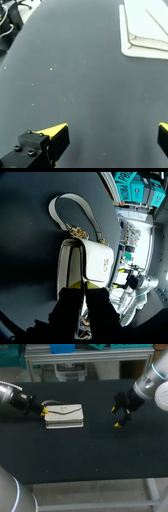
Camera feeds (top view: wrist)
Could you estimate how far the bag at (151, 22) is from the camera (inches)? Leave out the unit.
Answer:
7.8
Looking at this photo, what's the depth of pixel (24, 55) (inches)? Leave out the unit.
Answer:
10.3
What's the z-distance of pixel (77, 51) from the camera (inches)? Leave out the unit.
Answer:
9.7
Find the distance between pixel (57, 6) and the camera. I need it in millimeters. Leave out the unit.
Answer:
348
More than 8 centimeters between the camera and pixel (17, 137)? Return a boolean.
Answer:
true
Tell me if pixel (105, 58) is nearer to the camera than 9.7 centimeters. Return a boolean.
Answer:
false
